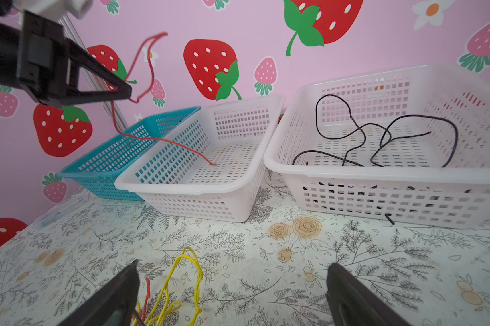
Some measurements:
(1) For the gripper to distance itself from the white basket @ (454,196), does it need to move left or right?
Solution: left
(2) From the gripper, is the teal basket @ (98,173) toward the left or right edge of the image?
Solution: left
(3) Will the fingertips stop short of the white basket @ (454,196) if the gripper is pushed forward 47 millimetres? (yes/no)
Solution: yes
(4) Hey, can you tell me whether the white basket @ (454,196) is closer to the camera or farther from it than the teal basket @ (98,173)?
Solution: closer
